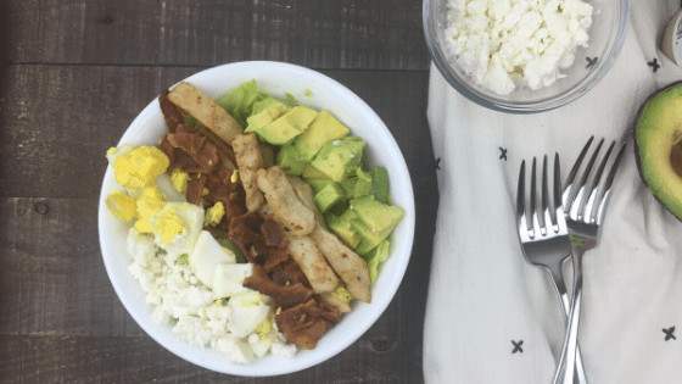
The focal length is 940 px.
Camera-to-white ceramic bowl @ (318, 100) range? Give it in inches. Return JSON. -> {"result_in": 19.6}
Camera-to-surface at (566, 300) range? Give it in inches. Return JSON. -> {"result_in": 20.4}
Camera-to-rim of white bowl @ (395, 251) range? Give it in inches. Return JSON. -> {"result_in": 19.1}
